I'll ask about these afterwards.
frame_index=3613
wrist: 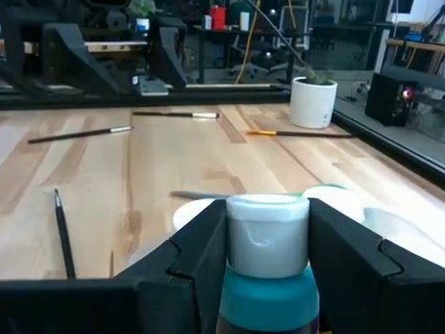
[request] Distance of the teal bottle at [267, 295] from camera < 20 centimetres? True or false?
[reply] true
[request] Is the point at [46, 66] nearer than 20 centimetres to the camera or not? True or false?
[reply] false
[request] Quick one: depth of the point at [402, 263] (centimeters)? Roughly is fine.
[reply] 6 centimetres
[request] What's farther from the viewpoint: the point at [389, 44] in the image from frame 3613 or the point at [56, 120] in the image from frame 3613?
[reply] the point at [389, 44] in the image from frame 3613
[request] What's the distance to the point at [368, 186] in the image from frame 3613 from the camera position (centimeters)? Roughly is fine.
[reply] 35 centimetres
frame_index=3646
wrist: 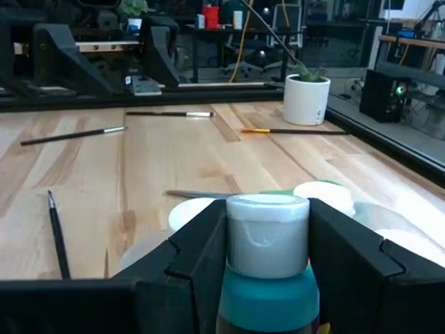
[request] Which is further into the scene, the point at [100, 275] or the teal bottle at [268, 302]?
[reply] the point at [100, 275]
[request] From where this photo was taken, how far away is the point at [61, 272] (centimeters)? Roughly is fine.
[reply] 23 centimetres
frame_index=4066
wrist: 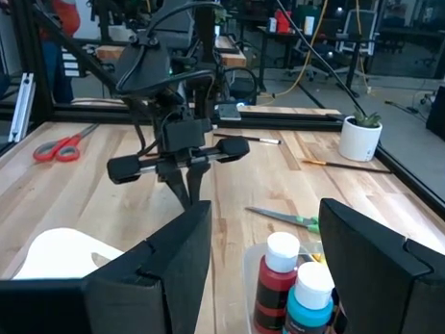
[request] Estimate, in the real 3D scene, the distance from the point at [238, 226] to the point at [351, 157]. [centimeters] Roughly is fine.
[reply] 33 centimetres
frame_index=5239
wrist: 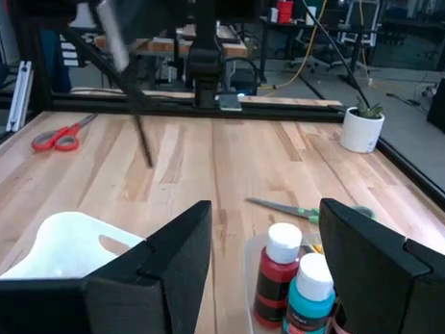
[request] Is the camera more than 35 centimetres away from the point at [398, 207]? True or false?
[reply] true
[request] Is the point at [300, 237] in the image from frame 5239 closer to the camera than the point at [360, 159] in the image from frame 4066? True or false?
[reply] true
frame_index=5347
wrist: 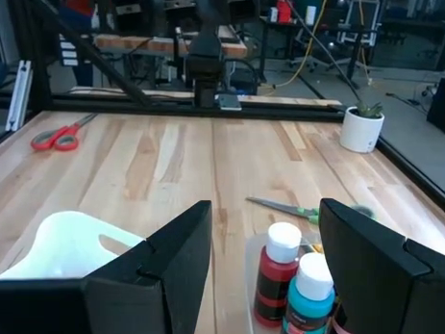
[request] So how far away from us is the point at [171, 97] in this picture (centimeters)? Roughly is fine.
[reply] 79 centimetres
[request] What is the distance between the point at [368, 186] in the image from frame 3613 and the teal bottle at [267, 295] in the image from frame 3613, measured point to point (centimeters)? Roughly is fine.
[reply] 30 centimetres
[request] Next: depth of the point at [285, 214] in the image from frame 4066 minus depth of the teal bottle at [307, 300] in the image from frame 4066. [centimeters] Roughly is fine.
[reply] 23 centimetres
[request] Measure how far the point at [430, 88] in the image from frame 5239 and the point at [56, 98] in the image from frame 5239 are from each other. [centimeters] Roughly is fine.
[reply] 474 centimetres
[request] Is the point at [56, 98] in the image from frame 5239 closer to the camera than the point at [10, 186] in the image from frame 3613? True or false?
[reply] false
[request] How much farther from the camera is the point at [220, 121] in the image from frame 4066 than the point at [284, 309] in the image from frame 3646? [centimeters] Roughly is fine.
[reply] 66 centimetres
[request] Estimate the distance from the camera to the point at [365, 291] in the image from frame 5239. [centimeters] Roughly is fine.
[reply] 7 centimetres
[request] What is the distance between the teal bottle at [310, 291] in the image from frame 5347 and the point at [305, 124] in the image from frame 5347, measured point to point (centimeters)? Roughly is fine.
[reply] 56 centimetres
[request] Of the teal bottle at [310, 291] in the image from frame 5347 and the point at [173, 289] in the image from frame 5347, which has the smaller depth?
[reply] the point at [173, 289] in the image from frame 5347
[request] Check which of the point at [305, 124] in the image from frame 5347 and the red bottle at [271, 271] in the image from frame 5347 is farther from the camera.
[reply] the point at [305, 124] in the image from frame 5347
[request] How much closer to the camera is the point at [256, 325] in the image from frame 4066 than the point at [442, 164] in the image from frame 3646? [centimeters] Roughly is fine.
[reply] 6 centimetres
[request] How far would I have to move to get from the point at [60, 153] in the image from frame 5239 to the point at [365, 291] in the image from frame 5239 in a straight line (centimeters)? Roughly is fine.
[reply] 57 centimetres
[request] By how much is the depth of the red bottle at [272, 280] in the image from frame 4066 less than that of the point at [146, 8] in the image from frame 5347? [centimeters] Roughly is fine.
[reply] 13 centimetres
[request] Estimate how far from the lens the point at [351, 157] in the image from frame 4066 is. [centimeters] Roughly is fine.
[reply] 63 centimetres
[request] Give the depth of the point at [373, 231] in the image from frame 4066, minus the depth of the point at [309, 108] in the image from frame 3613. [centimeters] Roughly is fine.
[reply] -43 centimetres
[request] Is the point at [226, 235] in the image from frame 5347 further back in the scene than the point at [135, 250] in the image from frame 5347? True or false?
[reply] true
